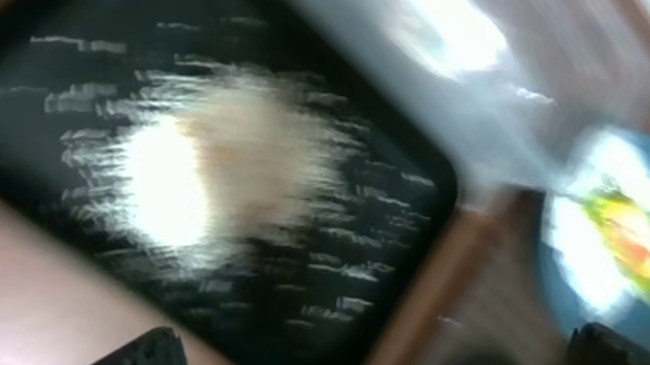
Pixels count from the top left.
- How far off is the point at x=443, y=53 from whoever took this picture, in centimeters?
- Its depth is about 36.0 cm.
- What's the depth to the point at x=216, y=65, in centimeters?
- The point at x=216, y=65 sits about 29.8 cm away.
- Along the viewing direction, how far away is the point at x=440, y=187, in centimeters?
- The point at x=440, y=187 sits about 34.8 cm away.
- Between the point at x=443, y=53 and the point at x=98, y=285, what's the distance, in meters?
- I'd say 0.283 m.
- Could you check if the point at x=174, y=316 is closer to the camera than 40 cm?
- yes
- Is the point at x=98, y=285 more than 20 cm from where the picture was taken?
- yes
